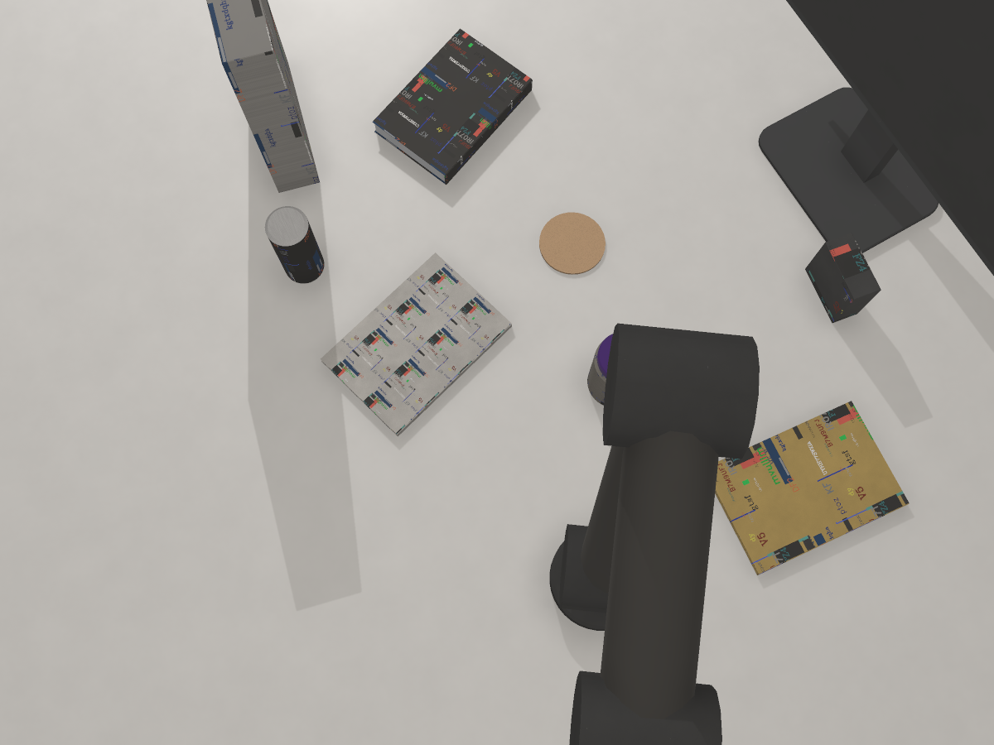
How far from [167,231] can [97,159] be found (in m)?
0.152

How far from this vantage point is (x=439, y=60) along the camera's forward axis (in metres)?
1.460

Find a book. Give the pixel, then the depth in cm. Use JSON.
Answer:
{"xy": [452, 106], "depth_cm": 144.0}

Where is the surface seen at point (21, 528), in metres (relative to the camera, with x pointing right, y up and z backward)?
(-0.591, -0.194, -1.302)

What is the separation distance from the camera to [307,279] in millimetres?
1379

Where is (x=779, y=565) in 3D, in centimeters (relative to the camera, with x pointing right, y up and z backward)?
(34.9, -23.9, -129.2)

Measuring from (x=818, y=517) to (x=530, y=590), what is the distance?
369 mm

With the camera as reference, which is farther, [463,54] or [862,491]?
[463,54]

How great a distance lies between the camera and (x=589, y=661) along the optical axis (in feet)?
4.132

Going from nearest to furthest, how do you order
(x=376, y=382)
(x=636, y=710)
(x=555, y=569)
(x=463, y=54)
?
(x=636, y=710), (x=555, y=569), (x=376, y=382), (x=463, y=54)

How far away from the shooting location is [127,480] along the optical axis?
1319mm

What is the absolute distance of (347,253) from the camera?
1.407 m

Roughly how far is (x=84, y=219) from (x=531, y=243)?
606 millimetres

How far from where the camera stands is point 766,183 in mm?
1439

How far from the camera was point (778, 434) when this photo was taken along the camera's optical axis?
132.9 cm

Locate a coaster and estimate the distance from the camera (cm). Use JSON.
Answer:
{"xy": [571, 243], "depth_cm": 140.8}

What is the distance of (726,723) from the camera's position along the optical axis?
1240 millimetres

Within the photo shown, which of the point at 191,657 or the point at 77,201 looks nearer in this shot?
the point at 191,657

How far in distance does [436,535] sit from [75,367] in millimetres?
520
